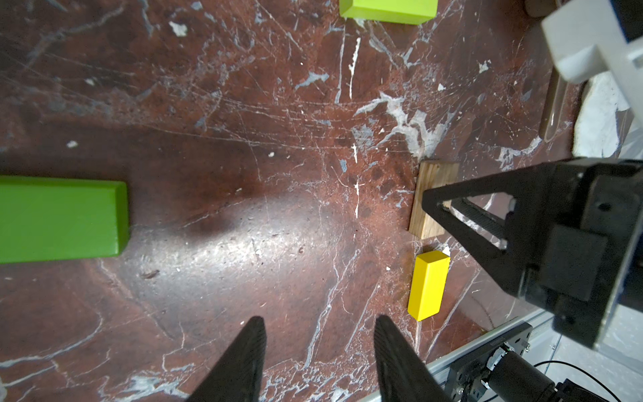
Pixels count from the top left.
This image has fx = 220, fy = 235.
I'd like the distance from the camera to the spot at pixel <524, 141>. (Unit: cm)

I'd estimate 24cm.

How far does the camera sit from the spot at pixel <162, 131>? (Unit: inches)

I'd estimate 4in.

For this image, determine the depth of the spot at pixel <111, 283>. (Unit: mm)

About 115mm.

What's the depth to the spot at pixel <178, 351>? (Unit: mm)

About 140mm from the camera.

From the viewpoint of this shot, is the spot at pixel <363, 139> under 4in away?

nope

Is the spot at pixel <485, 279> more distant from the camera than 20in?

nope

